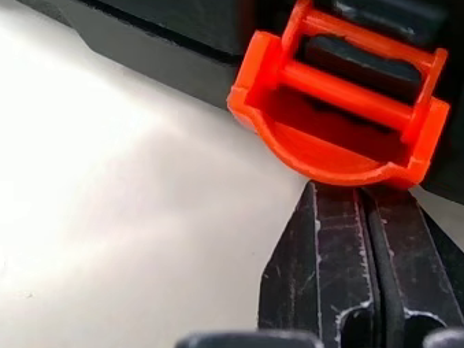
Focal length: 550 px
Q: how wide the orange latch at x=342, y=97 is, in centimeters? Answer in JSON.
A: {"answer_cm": 2.7}
